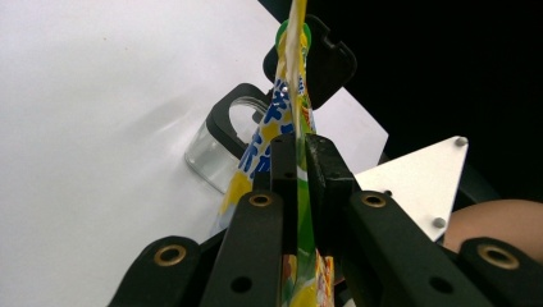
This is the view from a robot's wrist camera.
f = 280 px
Q1. Can you measure point 220,151 to point 123,133?
[1] 2 inches
[2] 1 inch
[3] 4 inches
A1. 3

Q2. Tell me how far into the scene point 392,115 sits, measured from the camera.
[1] 18 inches
[2] 26 inches
[3] 38 inches
A2. 3

Q3. Is point 123,133 farther from the camera than point 176,95, or is it the other way around?
[1] point 176,95
[2] point 123,133
A3. 1

Q4. Report the point-to-point distance between point 205,23 and point 176,95.
[1] 2 inches
[2] 3 inches
[3] 6 inches
A4. 3

Q5. How far from the camera would you say point 205,23 is?
[1] 48 inches
[2] 9 inches
[3] 16 inches
[4] 28 inches
A5. 3

Q6. depth from camera for point 53,40
[1] 20 inches
[2] 3 inches
[3] 11 inches
[4] 6 inches
A6. 3

